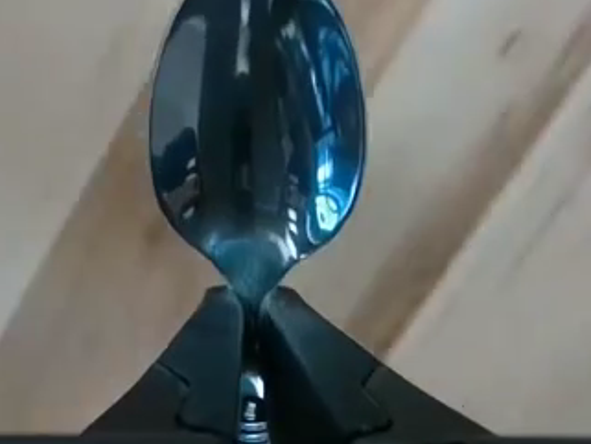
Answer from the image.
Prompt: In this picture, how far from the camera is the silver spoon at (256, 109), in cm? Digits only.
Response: 9.0

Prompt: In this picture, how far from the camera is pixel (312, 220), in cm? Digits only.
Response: 9.5

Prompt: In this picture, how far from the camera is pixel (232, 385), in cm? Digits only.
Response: 6.9

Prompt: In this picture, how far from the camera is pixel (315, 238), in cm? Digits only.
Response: 9.6

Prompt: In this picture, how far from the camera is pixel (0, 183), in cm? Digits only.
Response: 10.7

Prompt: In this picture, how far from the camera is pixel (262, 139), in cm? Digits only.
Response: 9.1

